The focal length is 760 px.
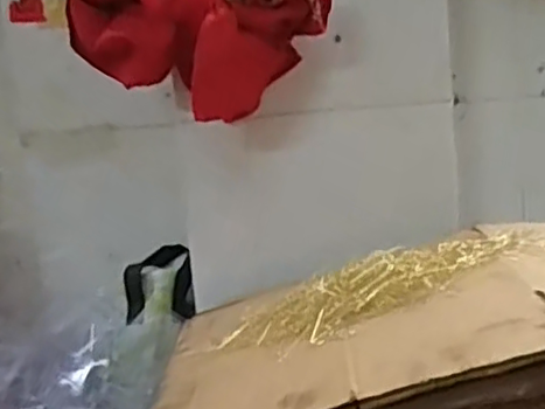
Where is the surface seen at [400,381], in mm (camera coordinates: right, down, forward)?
(91, 126, 528)

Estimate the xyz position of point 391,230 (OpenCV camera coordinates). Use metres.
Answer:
(0.154, 0.034, 0.967)

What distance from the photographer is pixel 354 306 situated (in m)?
0.69

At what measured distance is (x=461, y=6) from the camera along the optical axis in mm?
1029

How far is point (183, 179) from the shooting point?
0.93 meters

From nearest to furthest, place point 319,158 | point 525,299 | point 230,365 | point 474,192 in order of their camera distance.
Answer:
1. point 525,299
2. point 230,365
3. point 319,158
4. point 474,192

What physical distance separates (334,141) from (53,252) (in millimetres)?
453

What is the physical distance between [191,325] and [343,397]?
35.4 centimetres

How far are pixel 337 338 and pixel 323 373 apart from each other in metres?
0.07

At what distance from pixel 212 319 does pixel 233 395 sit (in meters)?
0.25

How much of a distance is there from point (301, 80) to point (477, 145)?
11.62 inches

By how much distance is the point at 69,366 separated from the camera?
0.93 m

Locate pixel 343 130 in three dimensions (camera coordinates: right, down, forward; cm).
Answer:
(9.0, -9.2, 95.3)

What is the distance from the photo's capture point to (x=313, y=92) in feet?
3.09

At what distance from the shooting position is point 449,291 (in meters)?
0.66

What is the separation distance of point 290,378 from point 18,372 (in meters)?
0.38

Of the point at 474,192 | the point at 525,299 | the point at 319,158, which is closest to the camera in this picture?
the point at 525,299

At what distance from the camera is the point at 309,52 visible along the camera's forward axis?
0.93 m

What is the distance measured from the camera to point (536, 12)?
3.461 feet

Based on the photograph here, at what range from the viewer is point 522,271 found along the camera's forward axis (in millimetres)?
656

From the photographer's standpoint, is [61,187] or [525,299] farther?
[61,187]

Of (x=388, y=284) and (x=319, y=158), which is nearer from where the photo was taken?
(x=388, y=284)

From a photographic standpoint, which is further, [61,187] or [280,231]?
[61,187]
